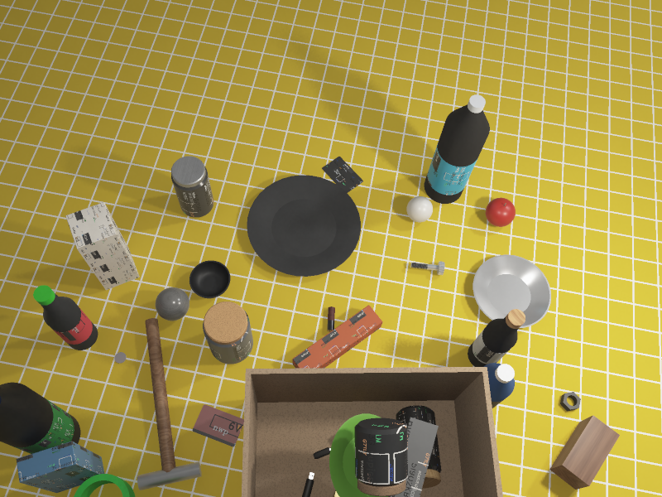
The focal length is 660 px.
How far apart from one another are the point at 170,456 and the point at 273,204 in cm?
56.2

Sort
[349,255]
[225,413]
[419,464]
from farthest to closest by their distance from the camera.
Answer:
[349,255], [225,413], [419,464]

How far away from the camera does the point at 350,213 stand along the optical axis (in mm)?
1446

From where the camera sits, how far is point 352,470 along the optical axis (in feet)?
3.606

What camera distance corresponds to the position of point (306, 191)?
1.471 metres

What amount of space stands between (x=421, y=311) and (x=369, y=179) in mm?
332

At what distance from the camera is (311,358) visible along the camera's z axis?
1.282 meters

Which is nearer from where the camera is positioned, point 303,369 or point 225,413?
point 303,369

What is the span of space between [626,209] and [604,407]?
0.465 metres

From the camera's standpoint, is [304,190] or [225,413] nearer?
[225,413]

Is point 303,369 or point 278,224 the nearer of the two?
point 303,369

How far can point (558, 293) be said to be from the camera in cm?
140.7

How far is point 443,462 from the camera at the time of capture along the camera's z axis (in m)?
1.245

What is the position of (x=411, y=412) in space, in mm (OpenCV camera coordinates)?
(147, 300, 1210)

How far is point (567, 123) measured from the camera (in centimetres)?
159.9

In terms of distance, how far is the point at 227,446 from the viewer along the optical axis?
4.071 feet

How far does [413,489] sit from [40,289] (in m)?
0.699

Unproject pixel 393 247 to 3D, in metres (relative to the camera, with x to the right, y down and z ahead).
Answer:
(0.135, -0.003, 1.434)

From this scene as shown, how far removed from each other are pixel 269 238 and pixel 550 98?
0.783 meters

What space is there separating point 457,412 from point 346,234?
43.1cm

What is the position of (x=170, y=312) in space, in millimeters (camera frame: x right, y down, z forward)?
(-313, 125, 1289)

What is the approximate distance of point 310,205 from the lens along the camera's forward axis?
1.463m

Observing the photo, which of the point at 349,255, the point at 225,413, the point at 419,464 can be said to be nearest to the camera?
the point at 419,464
